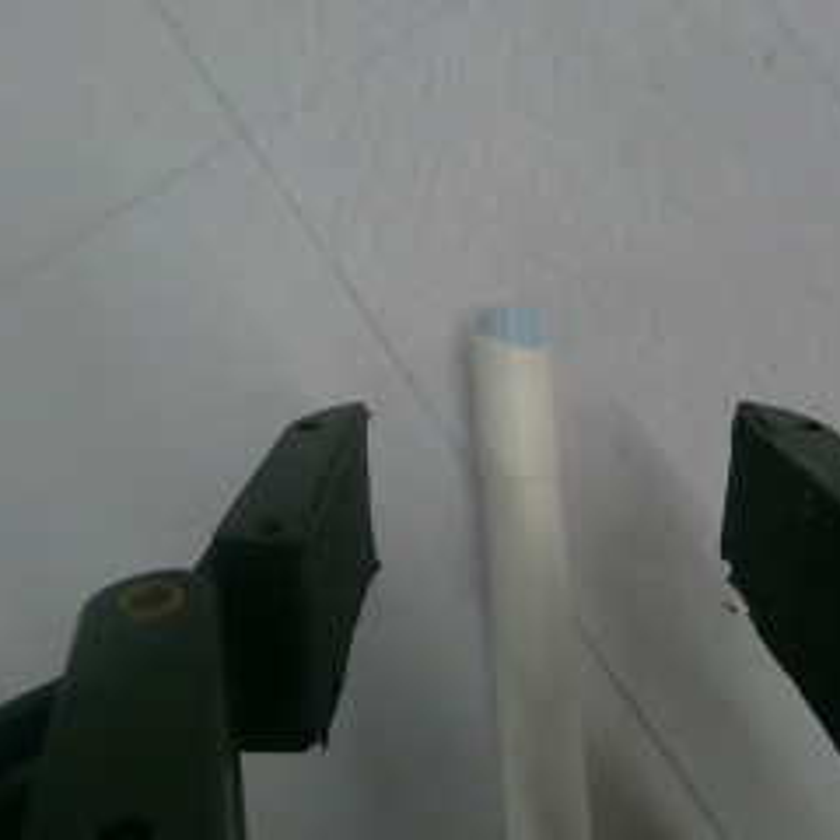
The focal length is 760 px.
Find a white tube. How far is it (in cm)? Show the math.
Position in the image: (540, 747)
Edges: (490, 577), (566, 571)
Apparent size = √((566 - 490)² + (577 - 571)²) = 76 px
True size ≈ 1.3 cm
Distance from the camera = focal length × true size / apparent size = 760 × 1.3 / 76 = 13.0 cm
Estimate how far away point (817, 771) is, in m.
0.125
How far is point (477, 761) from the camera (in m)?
0.126
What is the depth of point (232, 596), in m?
0.069
